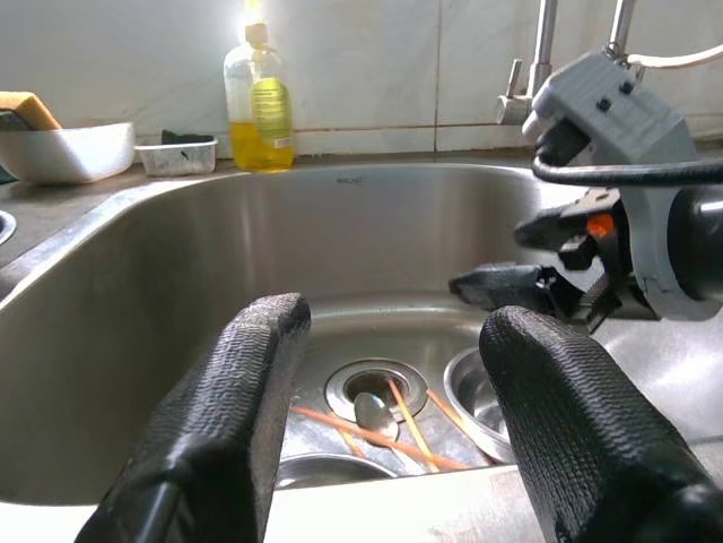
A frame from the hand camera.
Prompt: please estimate depth for the spoon located at x=373, y=411
A rough figure will do. Reply in plain English.
Response: About 45 cm.

Prompt: Let me know the depth of the spot at x=595, y=307. A rough figure will do. Reply in plain English.
Response: The depth is 21 cm.

Prompt: Is the spot at x=107, y=312 nearer the camera than the spot at x=520, y=103, or is it the reverse? Reply in plain English.
Response: the spot at x=107, y=312

Prompt: Is the camera closer to the spot at x=485, y=332 than to the spot at x=172, y=208?
Response: Yep

Prompt: If you measured straight from the spot at x=107, y=312 to the spoon located at x=373, y=411 with a ruler, what would you get? A rough figure will do. Reply in plain English.
Response: Approximately 25 cm.

Prompt: Depth reading at the spot at x=38, y=114? A rough figure will do. Reply in plain English.
Response: Its depth is about 43 cm.

Prompt: Estimate depth: the spot at x=328, y=365. A rough figure will do. Reply in plain English.
Response: It's roughly 53 cm from the lens.

Prompt: Could you tell me how far apart the spot at x=172, y=208 and the spot at x=595, y=307 really are? A rough figure will do. Reply in plain English.
Response: The distance is about 39 cm.

